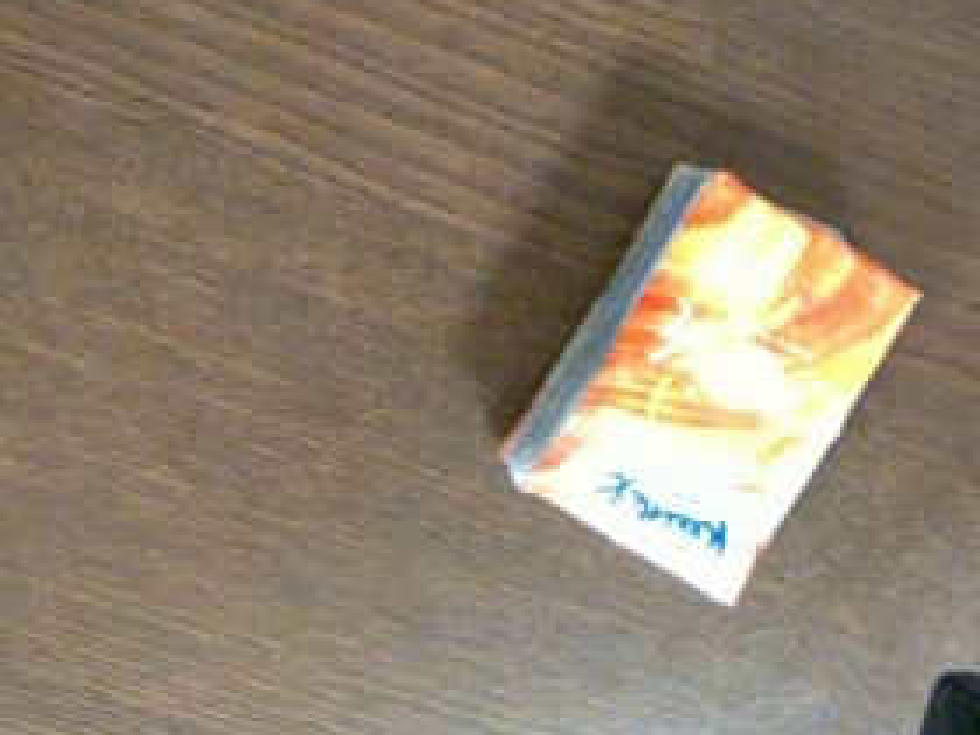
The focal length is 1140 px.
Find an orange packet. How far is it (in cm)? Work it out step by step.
Position in the image: (680, 428)
Endpoints: (613, 536), (806, 219)
Size in the image = sqrt((806 - 613)**2 + (536 - 219)**2) = 371 px
Actual size ~ 7.2 cm
Distance from the camera = focal length * actual size / size in the image = 1140 * 7.2 / 371 = 22.1 cm
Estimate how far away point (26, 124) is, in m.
0.248
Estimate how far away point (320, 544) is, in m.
0.257
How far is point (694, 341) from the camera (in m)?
0.220
